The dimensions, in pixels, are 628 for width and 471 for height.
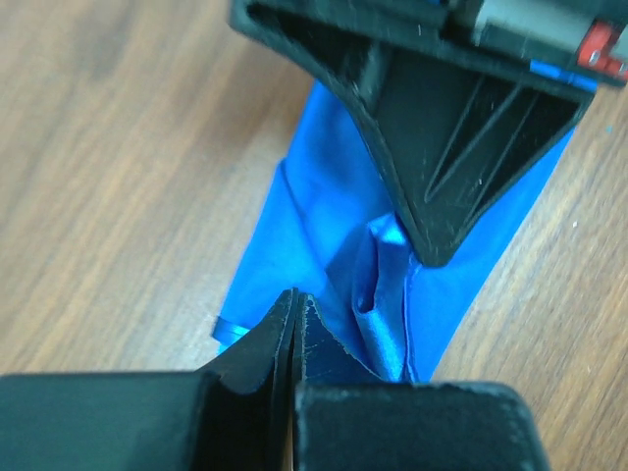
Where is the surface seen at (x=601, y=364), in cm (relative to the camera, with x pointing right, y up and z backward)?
(12.5, -5.6, -16.8)

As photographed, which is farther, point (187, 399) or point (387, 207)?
point (387, 207)

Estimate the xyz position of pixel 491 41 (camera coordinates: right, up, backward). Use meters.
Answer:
(0.038, 0.044, -0.084)

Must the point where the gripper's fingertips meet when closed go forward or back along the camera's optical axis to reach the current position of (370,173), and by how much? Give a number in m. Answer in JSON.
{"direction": "forward", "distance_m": 0.019}

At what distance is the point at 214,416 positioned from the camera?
3.9cm

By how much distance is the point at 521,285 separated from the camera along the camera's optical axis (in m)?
0.171

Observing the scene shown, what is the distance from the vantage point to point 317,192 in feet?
0.552

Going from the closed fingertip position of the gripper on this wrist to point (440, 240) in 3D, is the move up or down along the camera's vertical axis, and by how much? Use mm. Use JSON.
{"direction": "up", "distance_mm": 24}

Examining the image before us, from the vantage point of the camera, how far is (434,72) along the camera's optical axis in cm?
10.6

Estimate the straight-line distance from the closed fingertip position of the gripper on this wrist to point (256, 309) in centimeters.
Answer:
2.1

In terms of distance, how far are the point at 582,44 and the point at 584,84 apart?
23mm

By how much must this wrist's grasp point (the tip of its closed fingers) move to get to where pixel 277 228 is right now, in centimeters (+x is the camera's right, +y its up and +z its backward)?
(-1.1, 2.9, -1.8)

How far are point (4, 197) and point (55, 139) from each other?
3.7 centimetres

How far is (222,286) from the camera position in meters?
0.176

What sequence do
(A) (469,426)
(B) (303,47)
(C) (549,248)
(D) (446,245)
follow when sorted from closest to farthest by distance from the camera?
(A) (469,426), (B) (303,47), (D) (446,245), (C) (549,248)

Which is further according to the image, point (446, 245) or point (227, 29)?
point (227, 29)

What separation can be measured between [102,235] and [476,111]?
0.167m

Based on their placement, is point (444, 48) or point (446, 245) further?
point (446, 245)

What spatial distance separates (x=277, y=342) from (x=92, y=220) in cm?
13.5

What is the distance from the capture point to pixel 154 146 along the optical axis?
18.1 centimetres

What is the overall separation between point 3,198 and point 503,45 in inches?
8.56

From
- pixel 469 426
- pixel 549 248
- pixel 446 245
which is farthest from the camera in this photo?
pixel 549 248

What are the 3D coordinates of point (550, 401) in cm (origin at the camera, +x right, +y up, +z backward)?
(10.2, -7.2, -16.8)

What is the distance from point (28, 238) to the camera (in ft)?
0.591

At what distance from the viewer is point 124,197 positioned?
0.180 meters

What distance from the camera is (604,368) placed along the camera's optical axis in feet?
0.550

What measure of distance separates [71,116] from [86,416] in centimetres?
19.7
